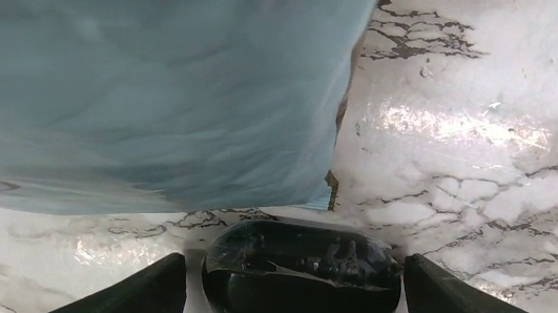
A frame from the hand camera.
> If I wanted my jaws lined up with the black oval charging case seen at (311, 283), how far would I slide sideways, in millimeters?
6 mm right
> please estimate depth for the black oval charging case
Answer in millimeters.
about 130 mm
